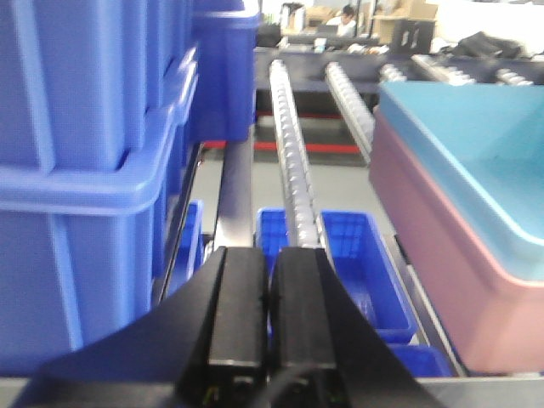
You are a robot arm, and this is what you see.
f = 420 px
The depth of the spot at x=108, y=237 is 236 mm.
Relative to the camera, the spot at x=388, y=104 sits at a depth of 509 mm.
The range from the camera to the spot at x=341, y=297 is 94 mm.
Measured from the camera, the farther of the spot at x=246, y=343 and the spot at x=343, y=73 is the spot at x=343, y=73.
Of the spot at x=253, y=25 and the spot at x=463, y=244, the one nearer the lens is the spot at x=463, y=244.
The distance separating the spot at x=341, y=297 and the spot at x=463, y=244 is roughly 283 mm.
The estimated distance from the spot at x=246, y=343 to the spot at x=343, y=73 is 1061 mm.
